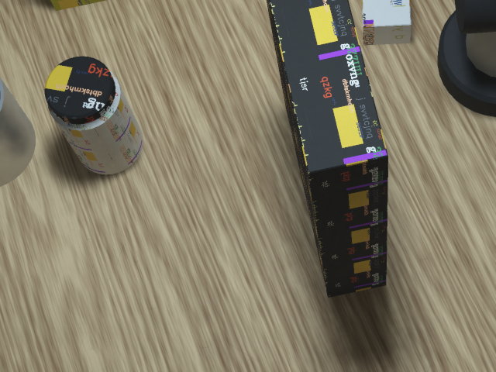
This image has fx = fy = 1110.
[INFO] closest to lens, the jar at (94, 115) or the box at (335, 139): The box
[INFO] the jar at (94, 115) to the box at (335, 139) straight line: 288 mm
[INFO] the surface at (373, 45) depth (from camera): 1072 mm
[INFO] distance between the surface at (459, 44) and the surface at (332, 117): 337 mm
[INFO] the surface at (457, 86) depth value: 1011 mm
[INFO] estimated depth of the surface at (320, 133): 725 mm
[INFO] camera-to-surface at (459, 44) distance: 1023 mm
